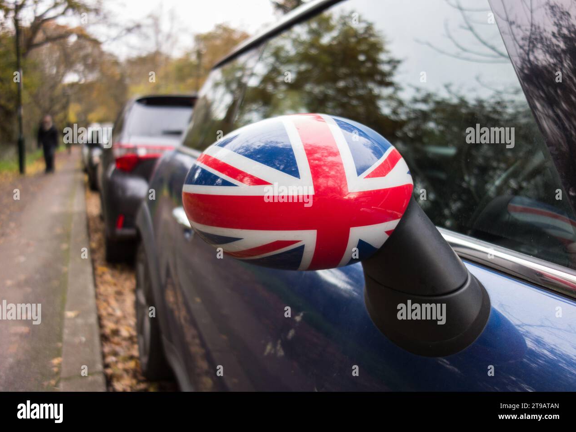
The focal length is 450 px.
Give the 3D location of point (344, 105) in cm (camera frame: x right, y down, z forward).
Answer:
(28, -54, 222)

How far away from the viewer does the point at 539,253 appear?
1.02 m

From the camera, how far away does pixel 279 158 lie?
759 mm

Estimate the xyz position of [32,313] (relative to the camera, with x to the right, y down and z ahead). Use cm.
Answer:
(-214, 82, 376)

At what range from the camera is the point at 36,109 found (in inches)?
1006

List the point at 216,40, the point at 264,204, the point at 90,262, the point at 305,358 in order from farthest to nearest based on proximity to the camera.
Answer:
the point at 216,40, the point at 90,262, the point at 305,358, the point at 264,204

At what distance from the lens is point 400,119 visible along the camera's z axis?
2.05 m

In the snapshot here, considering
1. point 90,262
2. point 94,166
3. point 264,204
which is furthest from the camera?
point 94,166

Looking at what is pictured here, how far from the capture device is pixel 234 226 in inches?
30.4

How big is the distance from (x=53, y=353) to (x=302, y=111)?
2.41 metres

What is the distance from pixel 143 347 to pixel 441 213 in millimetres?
2053

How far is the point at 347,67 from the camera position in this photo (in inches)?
91.0

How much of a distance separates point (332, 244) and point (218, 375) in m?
0.97

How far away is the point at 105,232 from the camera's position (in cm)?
505

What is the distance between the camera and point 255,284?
4.86ft

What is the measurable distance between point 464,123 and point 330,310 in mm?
962

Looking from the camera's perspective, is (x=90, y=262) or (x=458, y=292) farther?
(x=90, y=262)

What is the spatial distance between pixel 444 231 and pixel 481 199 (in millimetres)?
198

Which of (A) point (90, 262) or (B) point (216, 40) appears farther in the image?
(B) point (216, 40)

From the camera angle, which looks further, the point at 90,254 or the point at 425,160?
the point at 90,254

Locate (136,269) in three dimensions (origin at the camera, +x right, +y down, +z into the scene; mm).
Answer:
(-1063, 373, 3165)

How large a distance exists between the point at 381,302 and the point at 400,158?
0.30 meters

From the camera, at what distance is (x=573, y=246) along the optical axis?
965 mm
